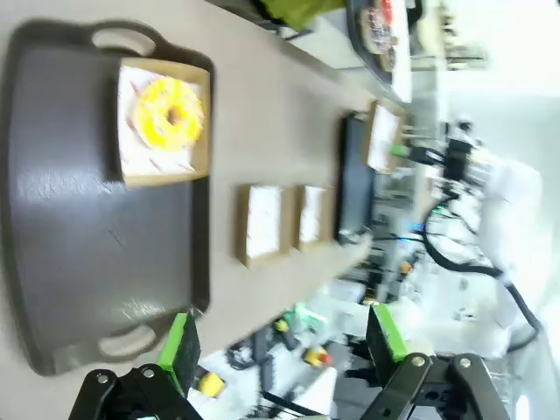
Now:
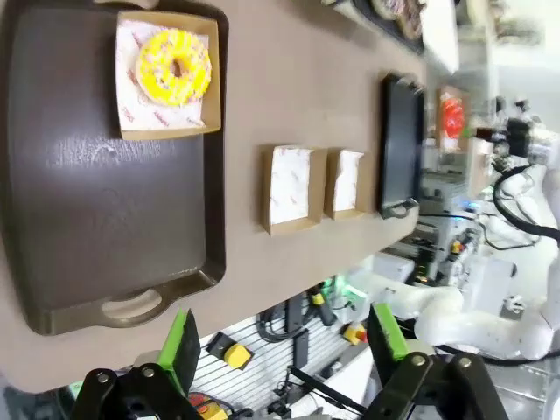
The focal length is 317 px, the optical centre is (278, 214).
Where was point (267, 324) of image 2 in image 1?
[236, 353]
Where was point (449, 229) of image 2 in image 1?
[396, 251]
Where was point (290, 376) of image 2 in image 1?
[262, 400]
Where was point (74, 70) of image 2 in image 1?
[75, 112]
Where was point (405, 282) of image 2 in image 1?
[360, 303]
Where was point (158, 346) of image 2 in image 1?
hidden
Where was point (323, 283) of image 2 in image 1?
[286, 310]
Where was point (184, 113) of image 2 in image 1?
[176, 158]
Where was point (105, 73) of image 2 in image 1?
[104, 116]
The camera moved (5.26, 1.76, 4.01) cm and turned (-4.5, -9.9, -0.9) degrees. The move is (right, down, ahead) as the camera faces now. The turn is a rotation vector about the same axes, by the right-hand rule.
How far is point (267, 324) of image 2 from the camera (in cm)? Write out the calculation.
In image 1: (236, 353)
Lens distortion: too large to triangulate
Estimated depth ~ 80.1 cm
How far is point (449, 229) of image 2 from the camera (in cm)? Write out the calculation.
In image 1: (396, 251)
Lens distortion: too large to triangulate
Estimated depth ~ 221.7 cm
